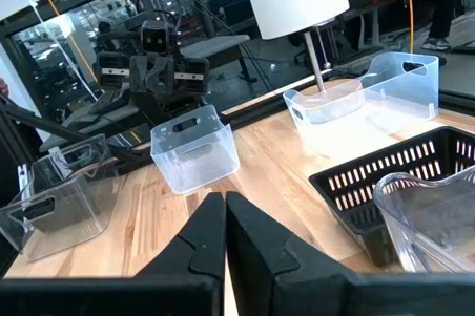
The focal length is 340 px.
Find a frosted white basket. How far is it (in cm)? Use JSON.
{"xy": [192, 147], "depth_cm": 54.4}
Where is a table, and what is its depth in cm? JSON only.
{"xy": [150, 226], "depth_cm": 51.3}
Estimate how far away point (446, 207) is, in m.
0.267
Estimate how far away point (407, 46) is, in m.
2.964
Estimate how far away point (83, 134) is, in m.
0.782
